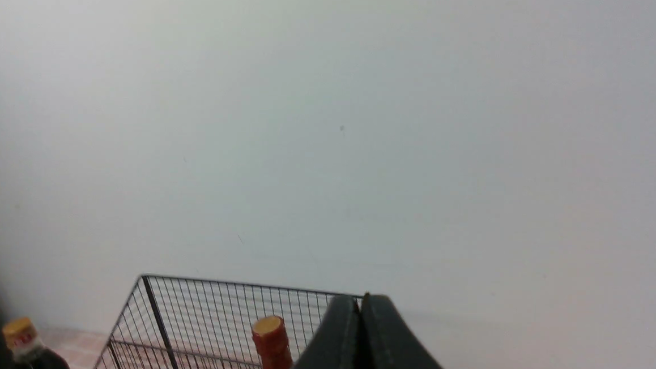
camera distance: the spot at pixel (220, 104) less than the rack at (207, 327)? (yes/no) yes
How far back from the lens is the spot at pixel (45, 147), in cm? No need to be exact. approximately 89cm
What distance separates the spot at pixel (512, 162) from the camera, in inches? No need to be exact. approximately 24in
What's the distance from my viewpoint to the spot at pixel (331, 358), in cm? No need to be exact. approximately 9cm
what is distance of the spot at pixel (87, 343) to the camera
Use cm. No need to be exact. approximately 105cm
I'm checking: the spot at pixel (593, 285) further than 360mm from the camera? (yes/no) yes
